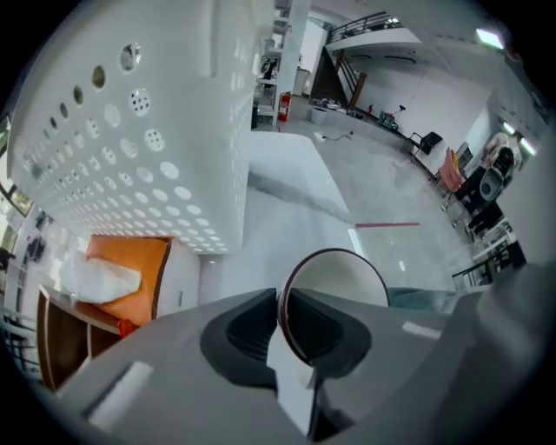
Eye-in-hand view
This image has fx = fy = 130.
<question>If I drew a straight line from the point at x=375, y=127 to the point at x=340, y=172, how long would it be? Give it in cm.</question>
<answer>That's roughly 218.4 cm.</answer>
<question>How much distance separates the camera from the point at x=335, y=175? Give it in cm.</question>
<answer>Around 116.7 cm.</answer>
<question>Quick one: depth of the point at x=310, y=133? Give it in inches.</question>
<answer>It's roughly 64.8 in from the lens.</answer>
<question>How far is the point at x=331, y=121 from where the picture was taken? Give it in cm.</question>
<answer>Its depth is about 197.9 cm.</answer>
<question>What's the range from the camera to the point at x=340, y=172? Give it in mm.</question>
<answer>Looks like 1214 mm.</answer>
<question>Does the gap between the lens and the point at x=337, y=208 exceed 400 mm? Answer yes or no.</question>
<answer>no</answer>
